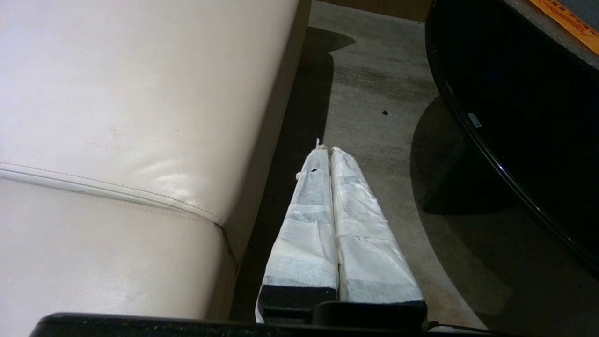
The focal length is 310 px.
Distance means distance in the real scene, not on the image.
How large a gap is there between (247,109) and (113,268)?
0.751 ft

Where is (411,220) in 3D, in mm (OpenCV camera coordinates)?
(300, 125, 813)

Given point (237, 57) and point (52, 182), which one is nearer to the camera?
point (52, 182)

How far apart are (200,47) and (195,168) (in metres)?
0.197

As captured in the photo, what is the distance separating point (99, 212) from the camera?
0.301m

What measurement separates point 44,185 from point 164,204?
0.128m

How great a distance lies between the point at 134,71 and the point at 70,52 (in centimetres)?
9.5

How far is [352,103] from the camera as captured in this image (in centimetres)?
102.5

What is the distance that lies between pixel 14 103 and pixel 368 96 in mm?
923

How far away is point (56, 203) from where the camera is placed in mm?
302

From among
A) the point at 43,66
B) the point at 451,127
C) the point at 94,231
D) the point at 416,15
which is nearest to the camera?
the point at 94,231

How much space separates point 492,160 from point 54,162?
1.681 feet

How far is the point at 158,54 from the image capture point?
41.2 cm

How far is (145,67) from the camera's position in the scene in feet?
1.306

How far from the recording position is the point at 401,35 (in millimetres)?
1269

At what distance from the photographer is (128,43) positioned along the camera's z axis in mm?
417

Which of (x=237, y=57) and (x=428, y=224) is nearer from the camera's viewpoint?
(x=237, y=57)

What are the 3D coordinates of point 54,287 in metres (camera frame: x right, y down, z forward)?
(-0.210, 0.097, 0.258)

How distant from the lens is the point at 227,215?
0.332 metres

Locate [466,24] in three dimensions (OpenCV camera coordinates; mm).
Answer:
(304, -271, 544)

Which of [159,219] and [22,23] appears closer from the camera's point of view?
[159,219]

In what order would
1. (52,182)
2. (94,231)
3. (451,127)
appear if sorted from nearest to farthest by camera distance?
(94,231) < (52,182) < (451,127)

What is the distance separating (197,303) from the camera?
274 millimetres
